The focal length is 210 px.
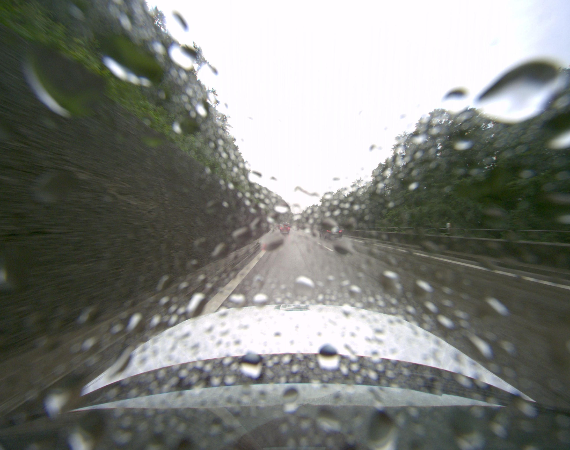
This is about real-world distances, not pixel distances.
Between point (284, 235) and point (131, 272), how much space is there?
107ft

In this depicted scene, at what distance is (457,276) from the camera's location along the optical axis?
6.15 m

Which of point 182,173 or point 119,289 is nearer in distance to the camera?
point 119,289

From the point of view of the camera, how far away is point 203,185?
9561 mm

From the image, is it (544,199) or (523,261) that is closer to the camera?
(523,261)

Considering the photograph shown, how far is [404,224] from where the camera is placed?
79.7 ft

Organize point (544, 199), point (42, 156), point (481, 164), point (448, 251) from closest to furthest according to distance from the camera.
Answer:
point (42, 156)
point (448, 251)
point (544, 199)
point (481, 164)

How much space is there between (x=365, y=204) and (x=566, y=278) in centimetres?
5346

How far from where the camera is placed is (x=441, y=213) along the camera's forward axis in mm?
20478

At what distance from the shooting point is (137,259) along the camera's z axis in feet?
14.1

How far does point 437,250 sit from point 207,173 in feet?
39.9

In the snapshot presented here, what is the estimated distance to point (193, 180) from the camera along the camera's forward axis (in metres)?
8.44

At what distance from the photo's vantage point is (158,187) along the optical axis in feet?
19.2

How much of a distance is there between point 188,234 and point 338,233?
51.4 ft

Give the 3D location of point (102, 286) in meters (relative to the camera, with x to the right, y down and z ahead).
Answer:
(-3.04, 1.01, 3.47)

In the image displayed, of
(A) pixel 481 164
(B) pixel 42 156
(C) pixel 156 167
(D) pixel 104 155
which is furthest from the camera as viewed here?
(A) pixel 481 164

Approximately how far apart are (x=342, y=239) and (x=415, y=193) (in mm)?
14204

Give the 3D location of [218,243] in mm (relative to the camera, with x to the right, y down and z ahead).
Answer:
(-3016, 844, 9186)

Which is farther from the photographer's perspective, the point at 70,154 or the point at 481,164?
the point at 481,164

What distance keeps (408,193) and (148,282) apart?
2962 cm

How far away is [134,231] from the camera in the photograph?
14.7 ft

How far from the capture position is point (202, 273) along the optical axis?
6.22 meters

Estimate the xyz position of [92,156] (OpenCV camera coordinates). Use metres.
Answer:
(-3.67, -1.23, 3.98)
